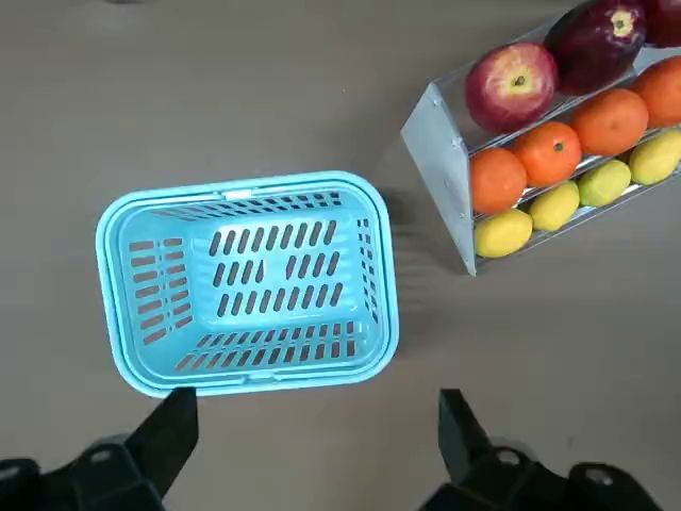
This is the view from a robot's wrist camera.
To slide the apple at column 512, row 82 to the nearest side edge of the photo, which way should it move, left or right? -> Right.
Which side of the image centre has room free of the apple, left or right? -> Left.
Shooting from very close at one fixed distance, which of the blue basket at column 253, row 284 or the apple would need more photos stitched together to cover all of it? -> The blue basket.
If a list named the blue basket at column 253, row 284 as the bulky one and the apple as the compact one, would the list contain an error? -> No.
